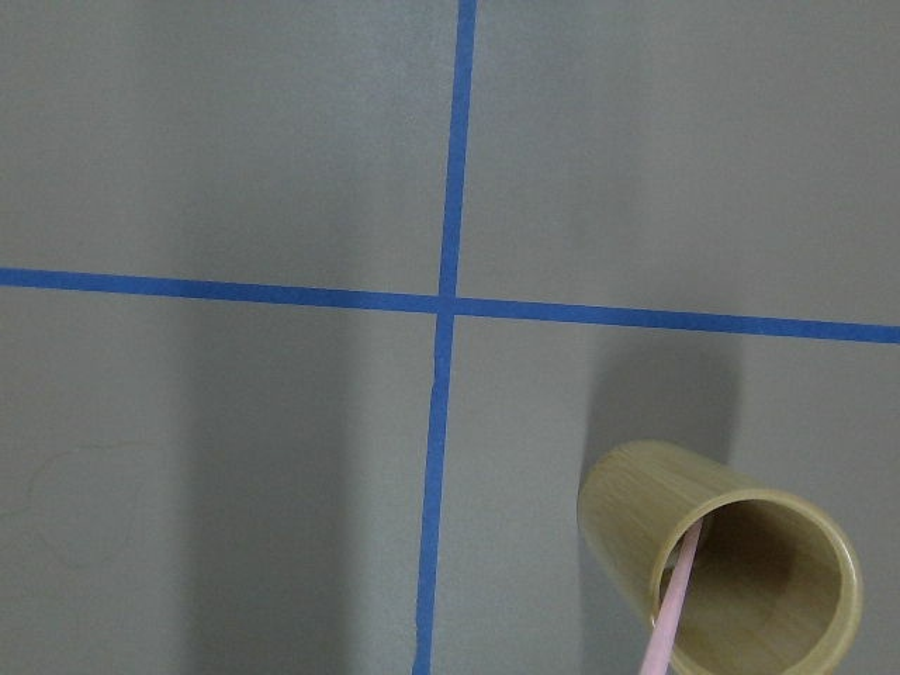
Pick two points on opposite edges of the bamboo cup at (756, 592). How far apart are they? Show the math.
True span ≈ 13.8 cm
Edge pixels: (578, 517), (854, 634)
Apparent span = √((854 - 578)² + (634 - 517)²) = 300 px
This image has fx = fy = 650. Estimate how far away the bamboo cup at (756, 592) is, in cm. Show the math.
Depth = focal length · true span / apparent span = 650 · 13.8 / 300 = 29.9 cm
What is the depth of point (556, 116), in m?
0.37
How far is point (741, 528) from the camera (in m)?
0.33
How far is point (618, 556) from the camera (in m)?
0.29
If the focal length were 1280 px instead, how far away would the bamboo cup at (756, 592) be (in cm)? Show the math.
Depth = focal length · true span / apparent span = 1280 · 13.8 / 300 = 58.9 cm
